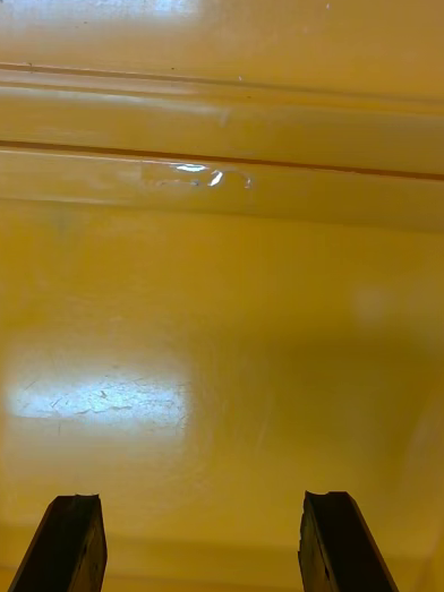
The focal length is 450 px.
- distance camera the spot at (375,205)
Tell me briefly.
- I'd say 13 cm.
- how far away is the spot at (74,199) from the camera in this shot
Tell me briefly.
- Around 13 cm.
- Range to the spot at (144,233)? Tell me briefly.
- The depth is 20 cm.
